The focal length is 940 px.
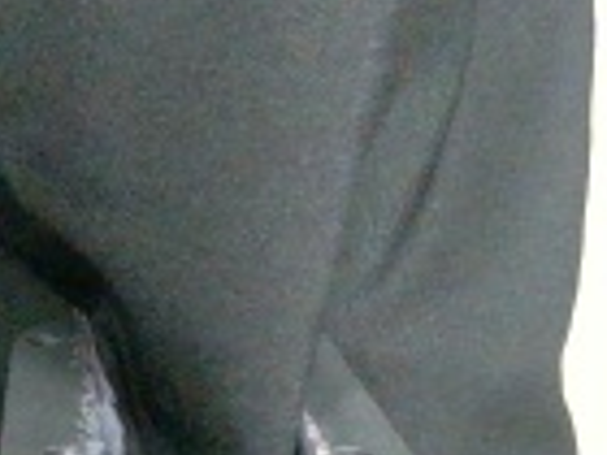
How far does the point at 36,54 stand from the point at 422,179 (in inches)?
3.10

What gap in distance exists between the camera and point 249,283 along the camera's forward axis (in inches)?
3.10

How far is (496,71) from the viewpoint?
15.7cm

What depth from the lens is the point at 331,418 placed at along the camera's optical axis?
0.268 ft

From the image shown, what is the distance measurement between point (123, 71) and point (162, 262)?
0.054 feet

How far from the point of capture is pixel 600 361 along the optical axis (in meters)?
0.20

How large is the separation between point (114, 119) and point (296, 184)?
16mm

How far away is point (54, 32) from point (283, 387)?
0.04m

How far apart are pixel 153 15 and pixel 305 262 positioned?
0.080ft

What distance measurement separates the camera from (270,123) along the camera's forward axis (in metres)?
0.08

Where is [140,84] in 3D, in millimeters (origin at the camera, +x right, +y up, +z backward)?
(-14, 12, -80)

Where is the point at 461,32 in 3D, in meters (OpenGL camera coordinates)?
(0.022, 0.028, -0.151)

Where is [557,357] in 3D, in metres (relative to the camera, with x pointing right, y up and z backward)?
(0.037, -0.020, -0.155)

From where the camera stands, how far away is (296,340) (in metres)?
0.08

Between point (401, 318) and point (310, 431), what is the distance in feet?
0.21

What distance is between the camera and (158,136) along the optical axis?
0.08 metres

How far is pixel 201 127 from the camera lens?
0.08m

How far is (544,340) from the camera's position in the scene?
0.15m
